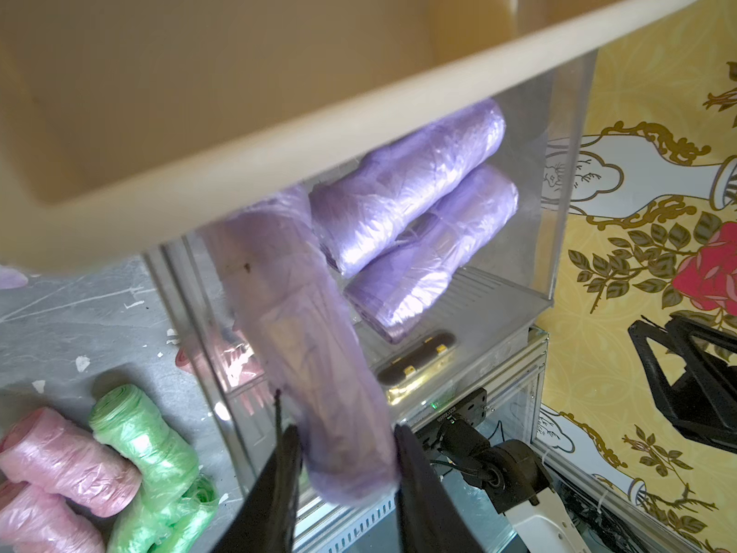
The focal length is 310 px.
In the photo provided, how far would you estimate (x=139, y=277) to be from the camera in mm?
241

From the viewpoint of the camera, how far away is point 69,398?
23.4 cm

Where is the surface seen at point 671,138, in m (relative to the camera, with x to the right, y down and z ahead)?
(0.427, -0.184, 0.472)

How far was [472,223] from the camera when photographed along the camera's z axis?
163 millimetres

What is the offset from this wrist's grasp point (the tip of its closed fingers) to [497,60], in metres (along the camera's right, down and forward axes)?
(0.032, -0.086, -0.037)

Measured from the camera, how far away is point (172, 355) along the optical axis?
271 millimetres

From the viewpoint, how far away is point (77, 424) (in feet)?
0.79

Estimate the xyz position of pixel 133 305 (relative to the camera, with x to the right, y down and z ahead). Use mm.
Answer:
(-197, 23, 244)

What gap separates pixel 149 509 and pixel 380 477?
0.29 meters

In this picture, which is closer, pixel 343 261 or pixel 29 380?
pixel 343 261

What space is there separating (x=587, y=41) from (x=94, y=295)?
313mm

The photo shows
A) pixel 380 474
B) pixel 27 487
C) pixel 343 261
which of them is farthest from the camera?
pixel 27 487

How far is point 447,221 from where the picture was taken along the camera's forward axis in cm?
16.0

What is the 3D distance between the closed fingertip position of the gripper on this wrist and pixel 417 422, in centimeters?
46.0

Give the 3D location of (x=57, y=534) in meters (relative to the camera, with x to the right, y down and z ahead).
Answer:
(-0.241, 0.187, 0.225)

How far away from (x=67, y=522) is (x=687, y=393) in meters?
0.52

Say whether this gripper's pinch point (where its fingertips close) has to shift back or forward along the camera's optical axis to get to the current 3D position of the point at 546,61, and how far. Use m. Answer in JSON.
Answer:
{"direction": "back", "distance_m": 0.029}

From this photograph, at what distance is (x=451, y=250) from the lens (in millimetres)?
159

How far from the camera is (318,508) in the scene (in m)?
0.42

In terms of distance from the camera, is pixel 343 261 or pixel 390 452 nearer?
pixel 390 452

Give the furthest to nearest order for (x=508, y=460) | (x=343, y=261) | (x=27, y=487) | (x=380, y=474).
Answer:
(x=508, y=460) > (x=27, y=487) > (x=343, y=261) > (x=380, y=474)

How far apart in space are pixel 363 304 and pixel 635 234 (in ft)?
1.92

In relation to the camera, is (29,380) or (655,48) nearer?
(29,380)

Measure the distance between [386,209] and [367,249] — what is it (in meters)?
0.02

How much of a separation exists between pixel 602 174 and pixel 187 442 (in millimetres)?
696

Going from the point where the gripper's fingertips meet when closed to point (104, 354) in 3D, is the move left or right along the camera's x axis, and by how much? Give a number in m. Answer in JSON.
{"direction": "left", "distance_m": 0.212}

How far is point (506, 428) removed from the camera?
0.71m
